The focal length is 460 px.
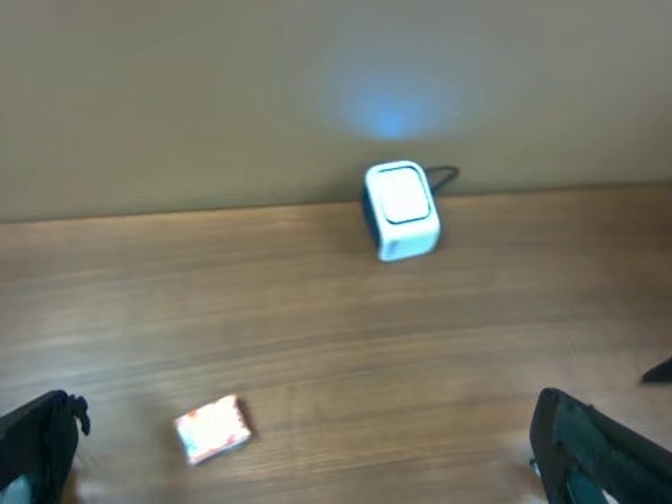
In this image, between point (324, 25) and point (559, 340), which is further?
point (559, 340)

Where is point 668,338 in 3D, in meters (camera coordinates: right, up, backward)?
(0.470, -0.122, -0.669)

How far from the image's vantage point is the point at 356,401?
0.567m

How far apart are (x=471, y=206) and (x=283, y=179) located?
0.310m

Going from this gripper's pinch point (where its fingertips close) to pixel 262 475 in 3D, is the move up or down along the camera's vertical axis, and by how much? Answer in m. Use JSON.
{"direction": "down", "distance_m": 0.220}

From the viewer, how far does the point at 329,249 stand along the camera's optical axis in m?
0.680

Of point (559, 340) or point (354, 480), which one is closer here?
point (354, 480)

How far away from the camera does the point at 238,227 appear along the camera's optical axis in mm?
682

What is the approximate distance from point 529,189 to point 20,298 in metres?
0.806

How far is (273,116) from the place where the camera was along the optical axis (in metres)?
0.576

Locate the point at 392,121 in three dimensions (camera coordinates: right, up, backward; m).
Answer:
(0.076, 0.177, -0.622)

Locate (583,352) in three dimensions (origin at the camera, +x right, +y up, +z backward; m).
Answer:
(0.337, -0.137, -0.640)

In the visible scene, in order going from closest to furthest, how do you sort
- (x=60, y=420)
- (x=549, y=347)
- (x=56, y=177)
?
(x=60, y=420) < (x=56, y=177) < (x=549, y=347)

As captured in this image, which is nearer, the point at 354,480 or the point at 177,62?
the point at 177,62

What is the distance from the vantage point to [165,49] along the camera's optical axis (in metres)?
0.470

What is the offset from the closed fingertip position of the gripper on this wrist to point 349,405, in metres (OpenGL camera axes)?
(0.023, -0.156, -0.469)

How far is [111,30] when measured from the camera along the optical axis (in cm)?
44.0

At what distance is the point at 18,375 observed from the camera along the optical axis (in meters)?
0.530

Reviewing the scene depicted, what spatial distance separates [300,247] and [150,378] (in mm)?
273

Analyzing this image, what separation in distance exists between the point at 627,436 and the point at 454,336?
57.5cm

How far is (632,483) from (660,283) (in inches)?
31.08

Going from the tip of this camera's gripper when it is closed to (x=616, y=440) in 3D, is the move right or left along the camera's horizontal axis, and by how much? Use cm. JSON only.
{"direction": "right", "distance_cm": 5.1}

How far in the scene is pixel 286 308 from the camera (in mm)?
621

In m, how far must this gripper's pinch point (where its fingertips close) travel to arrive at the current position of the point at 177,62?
0.489

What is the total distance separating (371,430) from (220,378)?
19.6 centimetres

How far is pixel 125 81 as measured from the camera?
493mm

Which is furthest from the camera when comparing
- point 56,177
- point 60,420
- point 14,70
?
point 56,177
